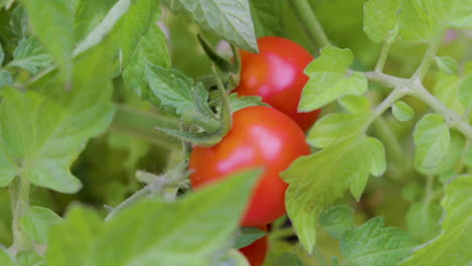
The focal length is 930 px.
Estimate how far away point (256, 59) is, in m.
0.341
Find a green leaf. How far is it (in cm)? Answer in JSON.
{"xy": [327, 181], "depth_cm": 30.3}
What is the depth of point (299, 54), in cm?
34.6
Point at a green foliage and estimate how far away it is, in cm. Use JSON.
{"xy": [330, 79], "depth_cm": 30.2}
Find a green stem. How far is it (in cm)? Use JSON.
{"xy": [19, 213], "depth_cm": 29.7}
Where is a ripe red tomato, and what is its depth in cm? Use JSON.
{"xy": [250, 152], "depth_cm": 29.7}
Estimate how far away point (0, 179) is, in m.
0.282
